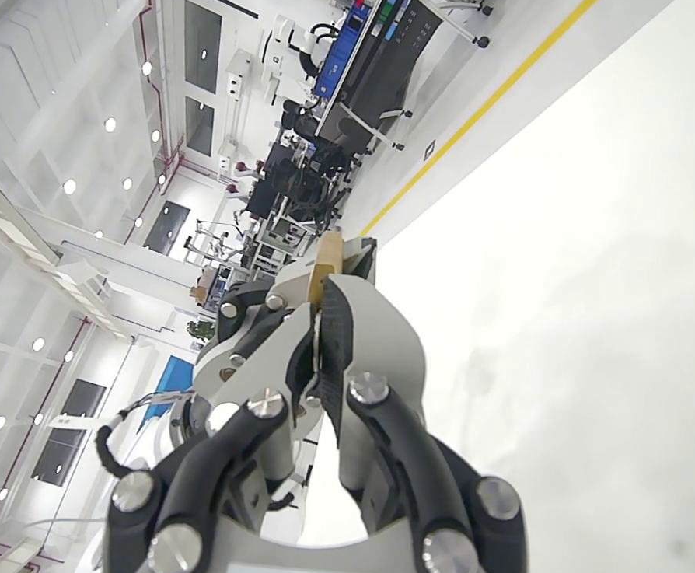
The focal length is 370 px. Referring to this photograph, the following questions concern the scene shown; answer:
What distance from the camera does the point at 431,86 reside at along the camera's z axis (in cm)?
324.3

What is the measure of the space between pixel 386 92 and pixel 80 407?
5.91m

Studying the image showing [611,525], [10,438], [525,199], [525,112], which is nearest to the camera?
[611,525]

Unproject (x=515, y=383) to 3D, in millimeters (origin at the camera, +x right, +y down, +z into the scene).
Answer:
(125, 71, 289)

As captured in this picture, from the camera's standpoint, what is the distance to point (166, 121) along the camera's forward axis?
591.1 centimetres

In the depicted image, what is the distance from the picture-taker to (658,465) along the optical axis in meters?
0.19

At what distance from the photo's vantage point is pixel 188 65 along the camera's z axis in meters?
6.04

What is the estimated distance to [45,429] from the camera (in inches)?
189.18

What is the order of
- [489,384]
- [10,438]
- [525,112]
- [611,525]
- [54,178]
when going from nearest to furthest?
[611,525] → [489,384] → [525,112] → [54,178] → [10,438]

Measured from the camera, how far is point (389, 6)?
2640mm

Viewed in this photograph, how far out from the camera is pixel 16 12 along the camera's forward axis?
2691 millimetres

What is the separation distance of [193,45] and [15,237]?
4.36 meters

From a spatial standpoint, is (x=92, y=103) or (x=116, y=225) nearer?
(x=92, y=103)

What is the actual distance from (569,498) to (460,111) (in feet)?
8.78

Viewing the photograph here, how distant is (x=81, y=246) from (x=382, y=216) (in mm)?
3822

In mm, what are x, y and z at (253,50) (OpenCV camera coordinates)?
(-1445, -3763, 5760)

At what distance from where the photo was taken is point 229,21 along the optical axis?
5.52 meters

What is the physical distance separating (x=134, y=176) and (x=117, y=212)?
0.67 meters

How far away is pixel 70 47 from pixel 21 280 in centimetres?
266.5

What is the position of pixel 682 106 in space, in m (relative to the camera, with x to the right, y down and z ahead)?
(0.206, -0.111, 0.243)

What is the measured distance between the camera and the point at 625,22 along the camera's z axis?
1.40 meters

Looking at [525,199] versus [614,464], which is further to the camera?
[525,199]

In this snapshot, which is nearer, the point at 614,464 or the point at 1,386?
the point at 614,464
